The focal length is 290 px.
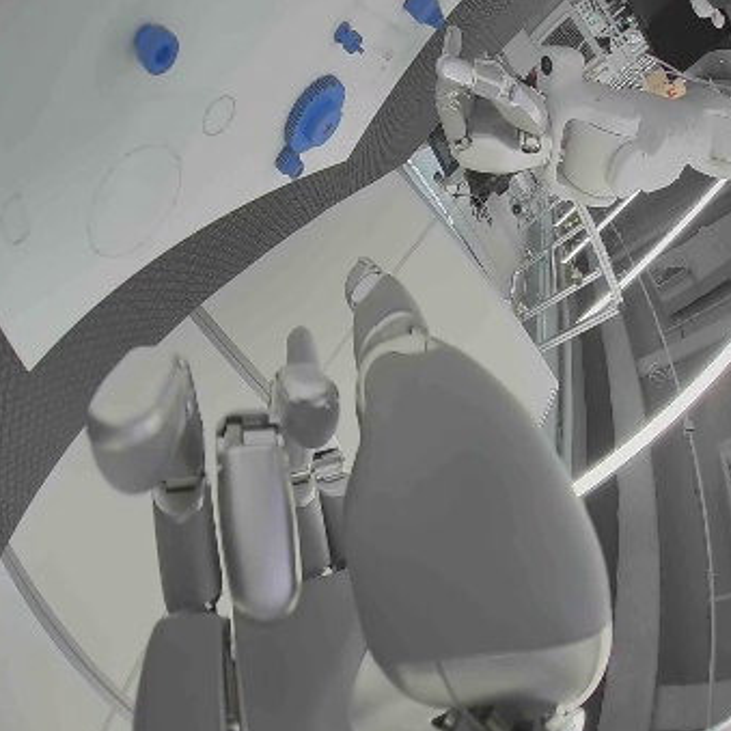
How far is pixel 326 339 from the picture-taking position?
110.3 cm

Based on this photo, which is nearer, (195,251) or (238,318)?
(195,251)

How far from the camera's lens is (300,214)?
16.19 inches

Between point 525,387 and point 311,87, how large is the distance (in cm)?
137.4

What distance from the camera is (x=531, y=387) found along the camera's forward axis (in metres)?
1.28

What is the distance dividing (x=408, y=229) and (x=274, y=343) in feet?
2.09

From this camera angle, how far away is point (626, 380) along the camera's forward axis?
6.653ft

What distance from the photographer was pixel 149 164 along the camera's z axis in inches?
4.90

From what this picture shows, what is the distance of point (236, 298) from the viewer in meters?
1.04

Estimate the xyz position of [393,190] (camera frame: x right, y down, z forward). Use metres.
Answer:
(0.107, -0.569, 1.102)

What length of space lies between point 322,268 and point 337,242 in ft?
0.33

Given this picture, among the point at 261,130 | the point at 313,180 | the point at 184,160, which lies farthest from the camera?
the point at 313,180

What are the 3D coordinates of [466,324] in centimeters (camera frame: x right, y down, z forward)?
(43.2, -14.4, 119.5)

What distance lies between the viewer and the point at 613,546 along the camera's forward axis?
148.8 centimetres

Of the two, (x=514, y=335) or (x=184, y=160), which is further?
(x=514, y=335)

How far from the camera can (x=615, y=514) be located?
5.236 ft

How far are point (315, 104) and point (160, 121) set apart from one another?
12.9 cm

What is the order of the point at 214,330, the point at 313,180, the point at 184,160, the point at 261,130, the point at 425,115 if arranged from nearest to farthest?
the point at 184,160 < the point at 261,130 < the point at 313,180 < the point at 425,115 < the point at 214,330

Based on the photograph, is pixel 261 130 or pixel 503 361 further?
pixel 503 361

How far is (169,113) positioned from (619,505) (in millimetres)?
2702

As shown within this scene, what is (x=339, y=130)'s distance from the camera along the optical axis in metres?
0.29

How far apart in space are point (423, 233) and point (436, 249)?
0.241 ft

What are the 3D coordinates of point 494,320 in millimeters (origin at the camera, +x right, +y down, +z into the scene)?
(577, -169, 1218)
